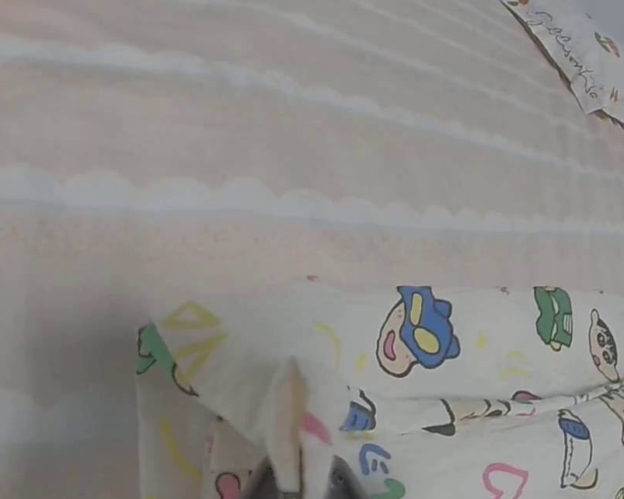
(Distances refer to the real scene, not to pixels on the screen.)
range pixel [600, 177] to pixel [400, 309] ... 43 centimeters.
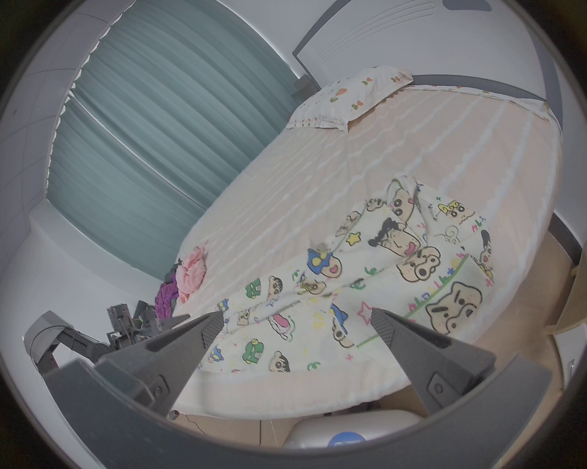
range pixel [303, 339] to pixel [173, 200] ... 196 centimeters.
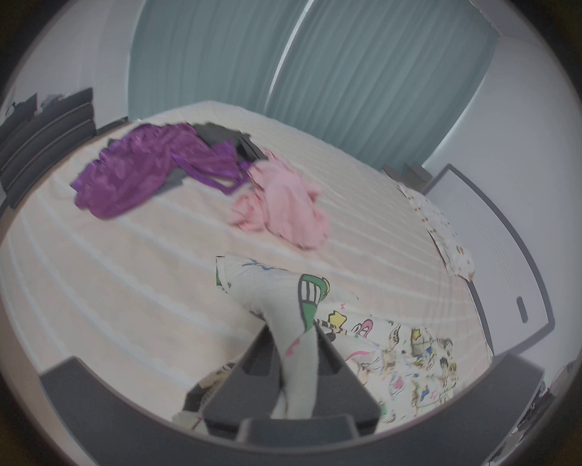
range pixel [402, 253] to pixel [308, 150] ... 63 centimeters.
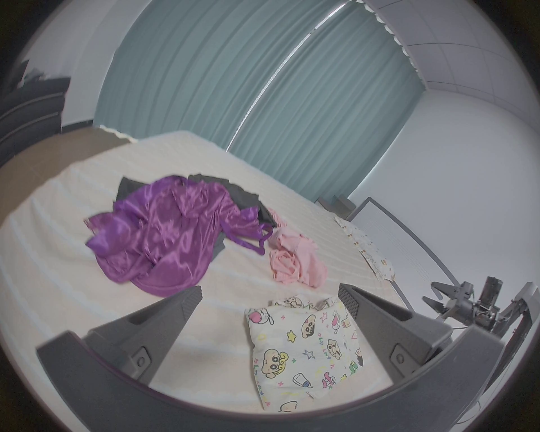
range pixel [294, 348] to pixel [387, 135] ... 231 centimeters.
